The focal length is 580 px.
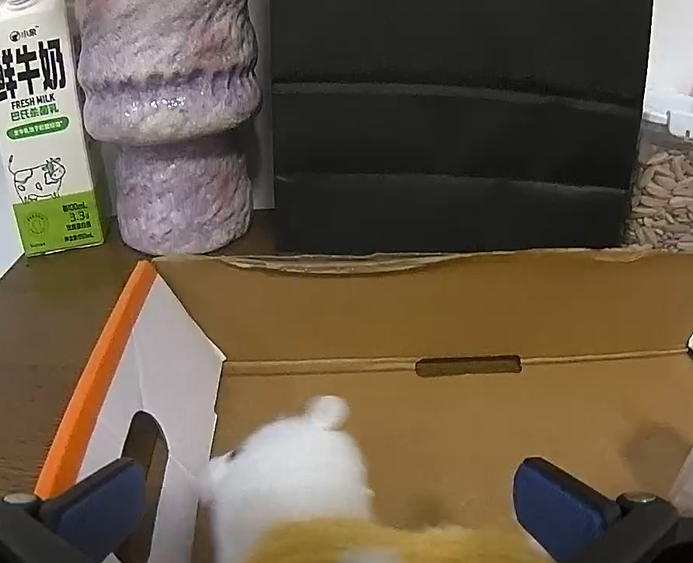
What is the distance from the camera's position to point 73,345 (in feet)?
1.10

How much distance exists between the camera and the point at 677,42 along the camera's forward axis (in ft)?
1.45

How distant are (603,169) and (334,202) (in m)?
0.20

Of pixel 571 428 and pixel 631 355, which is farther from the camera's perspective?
pixel 631 355

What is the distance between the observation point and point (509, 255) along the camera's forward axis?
0.921ft

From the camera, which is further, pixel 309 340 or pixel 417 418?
pixel 309 340

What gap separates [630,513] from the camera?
0.293 ft

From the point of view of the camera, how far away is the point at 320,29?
1.151 feet

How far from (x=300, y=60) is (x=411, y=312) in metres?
0.18

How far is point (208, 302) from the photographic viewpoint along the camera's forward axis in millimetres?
288

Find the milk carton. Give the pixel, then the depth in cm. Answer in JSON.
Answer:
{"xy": [40, 111], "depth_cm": 38.9}

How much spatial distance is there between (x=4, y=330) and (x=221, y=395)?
0.599 feet

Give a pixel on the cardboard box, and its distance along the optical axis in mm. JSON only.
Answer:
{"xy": [453, 313], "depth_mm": 297}

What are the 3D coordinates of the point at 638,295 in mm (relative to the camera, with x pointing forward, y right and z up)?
(297, 164, -5)

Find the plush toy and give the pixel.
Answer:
[305, 515]

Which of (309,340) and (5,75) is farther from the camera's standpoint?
(5,75)

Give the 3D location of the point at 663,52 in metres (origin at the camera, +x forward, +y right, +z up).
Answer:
(0.450, 0.291, 0.215)

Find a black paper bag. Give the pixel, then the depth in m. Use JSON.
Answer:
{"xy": [460, 33], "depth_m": 0.351}

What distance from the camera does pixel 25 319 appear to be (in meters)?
0.36

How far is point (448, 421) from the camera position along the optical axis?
0.28 meters

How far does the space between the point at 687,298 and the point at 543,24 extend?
0.641 ft
